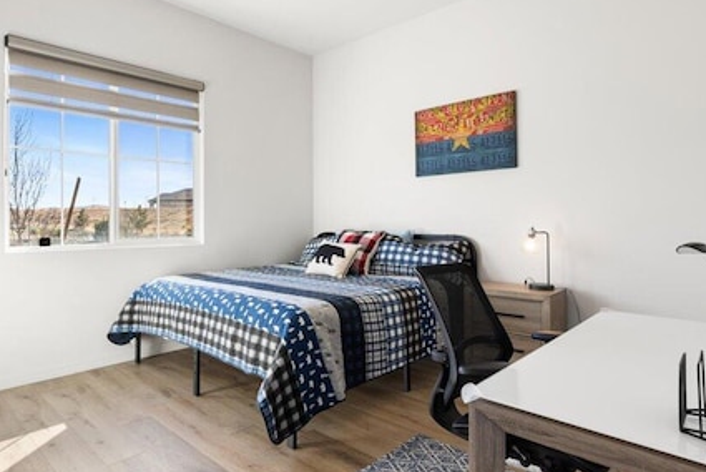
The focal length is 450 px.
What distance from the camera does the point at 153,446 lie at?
7.18 ft

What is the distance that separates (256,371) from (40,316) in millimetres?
1766

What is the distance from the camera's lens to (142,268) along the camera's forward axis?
3519 mm

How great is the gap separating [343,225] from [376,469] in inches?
112

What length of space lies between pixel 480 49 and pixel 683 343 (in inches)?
112

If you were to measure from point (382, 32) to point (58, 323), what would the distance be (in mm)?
3657

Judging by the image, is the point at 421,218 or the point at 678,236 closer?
the point at 678,236

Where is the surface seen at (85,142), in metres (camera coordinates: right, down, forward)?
(-2.01, -0.71, 3.26)

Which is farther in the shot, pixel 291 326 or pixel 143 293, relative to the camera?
pixel 143 293

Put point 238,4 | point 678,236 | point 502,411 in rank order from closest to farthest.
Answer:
point 502,411
point 678,236
point 238,4

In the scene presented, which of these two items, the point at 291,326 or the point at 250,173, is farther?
the point at 250,173

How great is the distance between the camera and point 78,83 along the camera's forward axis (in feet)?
10.2

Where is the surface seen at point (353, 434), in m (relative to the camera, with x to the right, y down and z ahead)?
(-0.01, 1.02, 2.38)

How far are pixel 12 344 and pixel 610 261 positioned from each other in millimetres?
3966

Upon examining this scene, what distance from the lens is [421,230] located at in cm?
404

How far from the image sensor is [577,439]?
883 millimetres

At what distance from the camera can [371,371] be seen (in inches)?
103

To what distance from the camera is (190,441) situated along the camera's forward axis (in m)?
2.25

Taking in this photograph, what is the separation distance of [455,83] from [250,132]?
193 cm

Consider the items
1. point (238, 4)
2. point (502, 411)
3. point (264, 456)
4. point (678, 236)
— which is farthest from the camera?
point (238, 4)

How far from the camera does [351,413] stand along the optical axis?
264 cm

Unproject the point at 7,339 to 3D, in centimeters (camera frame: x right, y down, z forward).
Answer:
(-225, 67, 284)

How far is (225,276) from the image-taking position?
3406 mm
